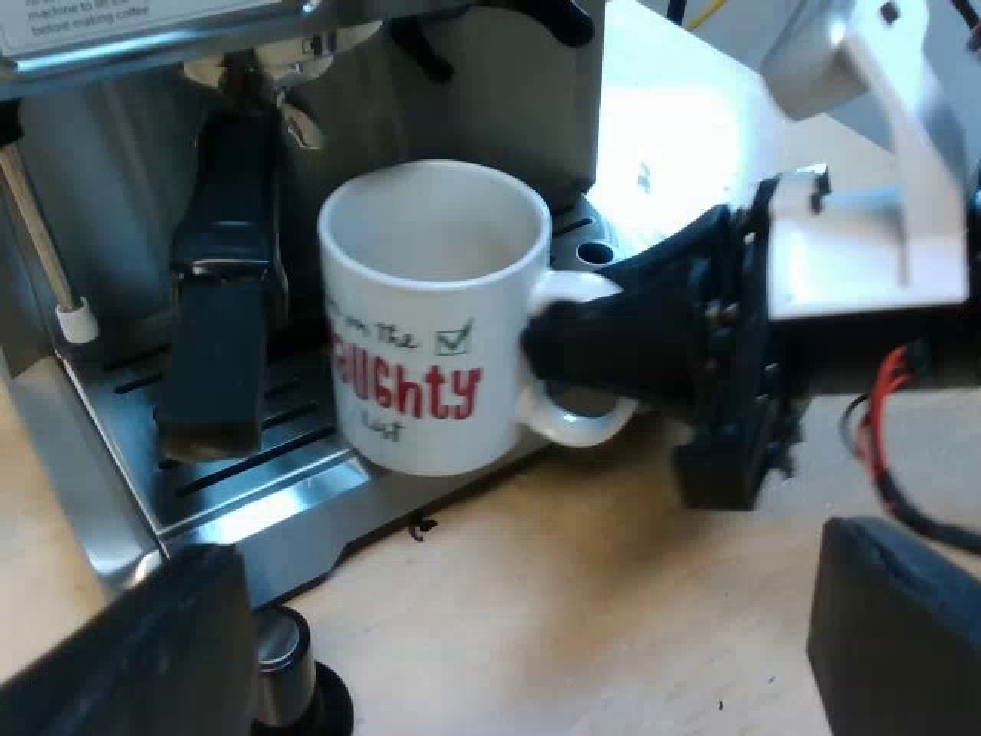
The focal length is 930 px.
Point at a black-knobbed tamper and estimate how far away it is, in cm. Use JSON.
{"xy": [285, 683], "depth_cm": 29.6}
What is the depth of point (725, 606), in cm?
40.2
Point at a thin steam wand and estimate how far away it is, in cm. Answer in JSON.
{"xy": [43, 230], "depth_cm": 33.2}
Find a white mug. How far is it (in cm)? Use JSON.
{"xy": [434, 315], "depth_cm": 30.1}
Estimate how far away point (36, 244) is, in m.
0.336
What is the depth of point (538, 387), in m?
0.351
